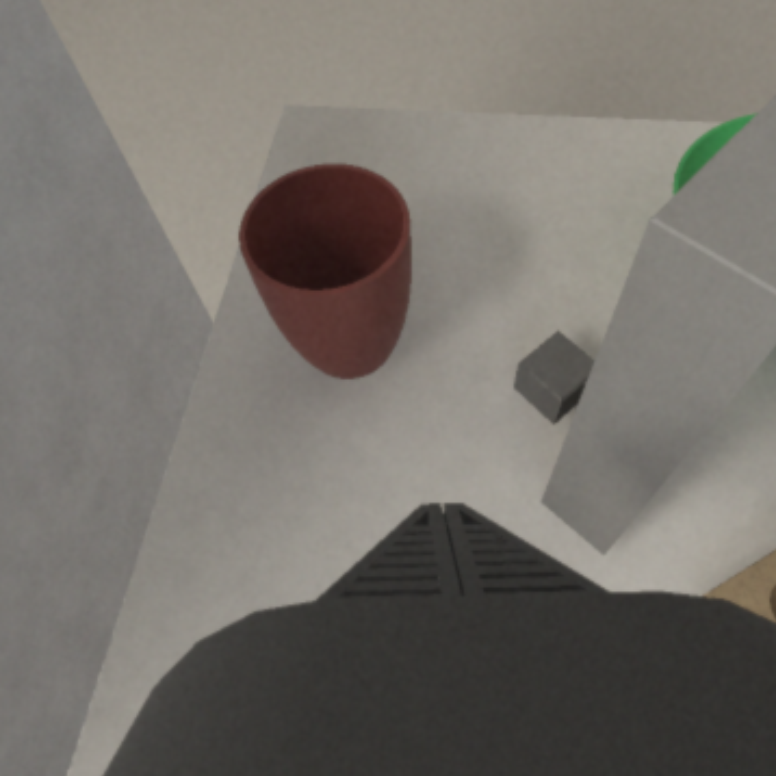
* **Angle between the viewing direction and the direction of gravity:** 28°
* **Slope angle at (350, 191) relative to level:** 89°
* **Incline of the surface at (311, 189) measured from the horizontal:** 89°
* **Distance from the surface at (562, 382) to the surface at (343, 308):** 12.9 cm
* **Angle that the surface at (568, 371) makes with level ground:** 0°
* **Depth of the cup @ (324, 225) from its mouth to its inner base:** 10.4 cm
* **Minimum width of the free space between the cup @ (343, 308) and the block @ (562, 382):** 6.7 cm
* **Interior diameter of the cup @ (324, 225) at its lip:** 7.8 cm
